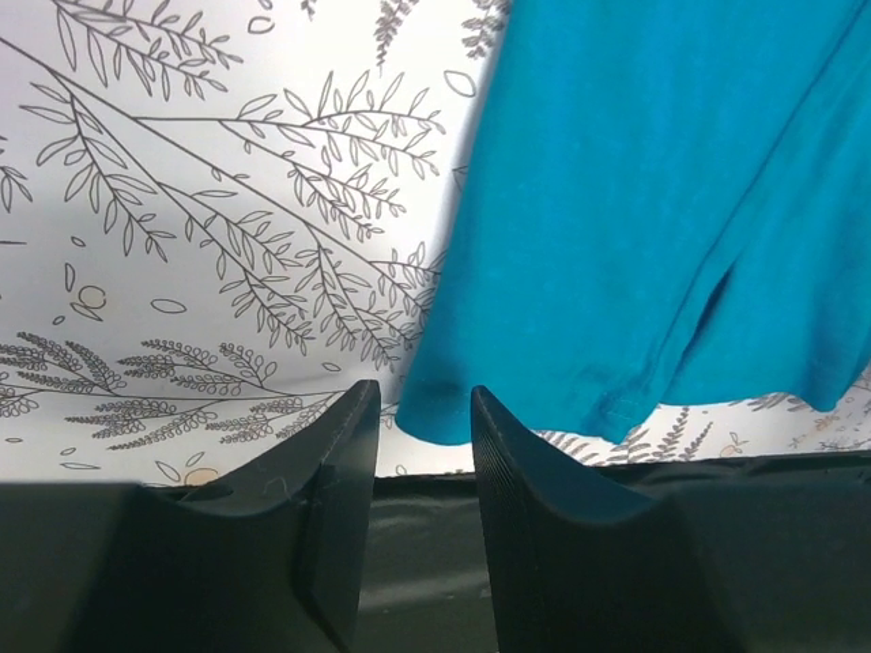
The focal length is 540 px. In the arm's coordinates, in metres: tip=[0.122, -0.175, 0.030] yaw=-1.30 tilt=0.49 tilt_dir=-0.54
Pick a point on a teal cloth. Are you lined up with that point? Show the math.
Teal cloth: at (660, 241)
Going straight down, the gripper lands at: (398, 360)
Error right in the picture ≈ 0.084 m
Error up in the picture ≈ 0.031 m
Picture right, in the arm's axes = (cos(yaw), sin(yaw)) = (cos(-1.30), sin(-1.30)) = (0.267, -0.964)
Picture up, in the arm's axes = (-sin(yaw), cos(yaw)) = (0.964, 0.267)
Move = error right × picture right + error up × picture up = 0.084 × (0.267, -0.964) + 0.031 × (0.964, 0.267) = (0.052, -0.073) m
New position = tip + move = (0.122, -0.175) + (0.052, -0.073) = (0.174, -0.248) m
Distance to move = √(0.052² + (-0.073)²) = 0.090 m
Lined up (within 0.02 m)? 0.090 ≥ 0.02, so no
